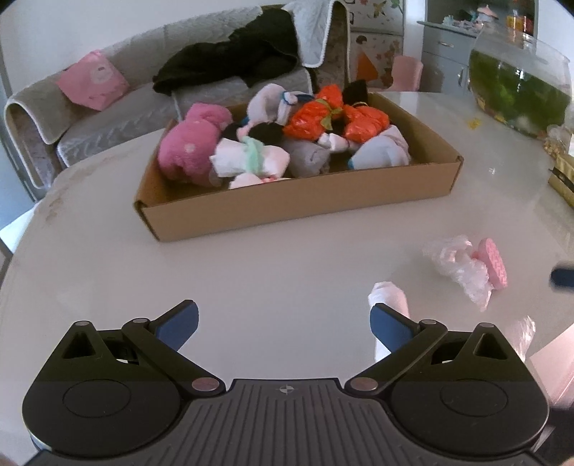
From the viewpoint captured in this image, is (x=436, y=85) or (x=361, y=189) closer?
(x=361, y=189)

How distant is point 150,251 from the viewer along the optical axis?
0.245 m

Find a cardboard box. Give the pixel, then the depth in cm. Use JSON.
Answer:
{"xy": [297, 204], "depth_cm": 24.2}

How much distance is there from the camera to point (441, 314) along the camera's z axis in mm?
178

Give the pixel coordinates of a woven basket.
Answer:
(563, 182)

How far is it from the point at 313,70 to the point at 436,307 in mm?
1166

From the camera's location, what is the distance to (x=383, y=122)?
10.66 inches

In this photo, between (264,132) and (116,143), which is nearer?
(264,132)

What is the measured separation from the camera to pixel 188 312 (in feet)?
0.390

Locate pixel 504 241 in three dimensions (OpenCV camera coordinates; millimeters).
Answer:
(230, -6, 217)

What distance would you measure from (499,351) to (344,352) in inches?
4.56

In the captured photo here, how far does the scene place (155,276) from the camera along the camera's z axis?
22.3 centimetres

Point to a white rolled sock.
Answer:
[389,297]

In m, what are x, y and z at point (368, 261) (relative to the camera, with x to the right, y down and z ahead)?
(0.068, 0.012, 0.217)

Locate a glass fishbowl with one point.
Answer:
[520, 93]

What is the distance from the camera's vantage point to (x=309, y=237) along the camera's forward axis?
24.0 cm

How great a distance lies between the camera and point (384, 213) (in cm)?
25.4

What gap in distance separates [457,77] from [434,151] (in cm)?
121.6

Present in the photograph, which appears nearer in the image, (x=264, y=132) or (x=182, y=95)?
(x=264, y=132)

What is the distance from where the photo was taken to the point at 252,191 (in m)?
0.221

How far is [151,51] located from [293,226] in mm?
1583
